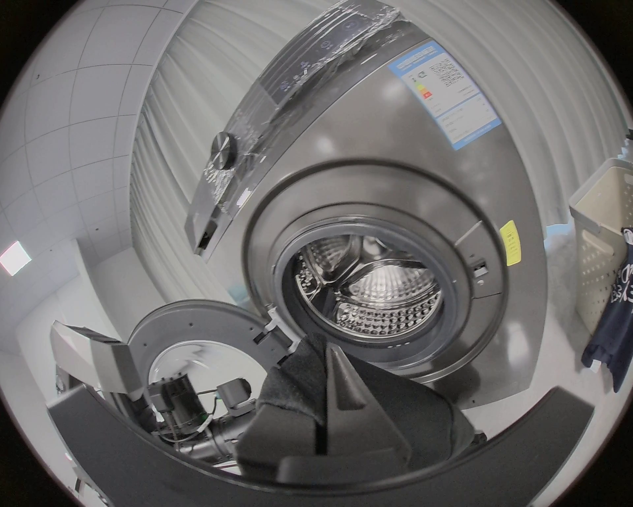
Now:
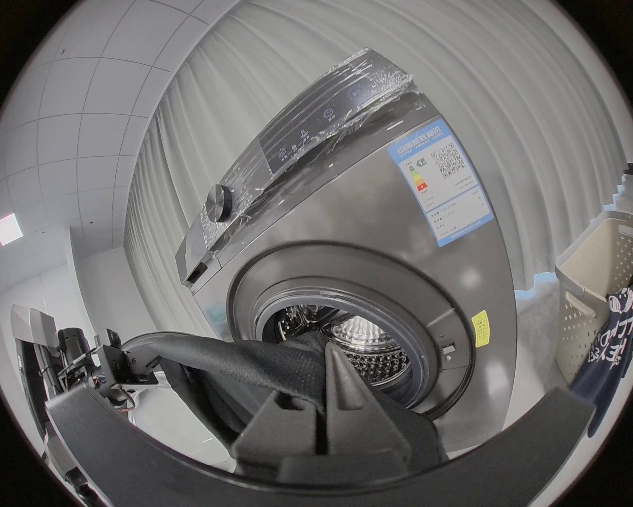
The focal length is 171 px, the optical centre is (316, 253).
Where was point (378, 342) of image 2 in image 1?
[398, 296]
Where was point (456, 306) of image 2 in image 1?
[482, 217]
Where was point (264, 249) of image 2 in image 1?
[276, 183]
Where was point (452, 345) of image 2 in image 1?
[483, 266]
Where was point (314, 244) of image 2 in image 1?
[327, 167]
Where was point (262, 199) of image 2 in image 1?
[269, 132]
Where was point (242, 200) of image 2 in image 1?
[248, 139]
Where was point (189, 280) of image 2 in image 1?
[200, 247]
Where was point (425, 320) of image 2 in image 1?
[452, 238]
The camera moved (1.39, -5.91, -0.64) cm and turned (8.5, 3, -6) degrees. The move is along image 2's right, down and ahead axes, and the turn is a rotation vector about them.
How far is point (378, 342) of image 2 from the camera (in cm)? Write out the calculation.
In image 1: (398, 296)
Lens distortion: too large to triangulate
Estimated depth ≈ 52.4 cm
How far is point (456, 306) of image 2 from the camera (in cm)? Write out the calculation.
In image 1: (482, 217)
Lens distortion: too large to triangulate
Estimated depth ≈ 15.5 cm
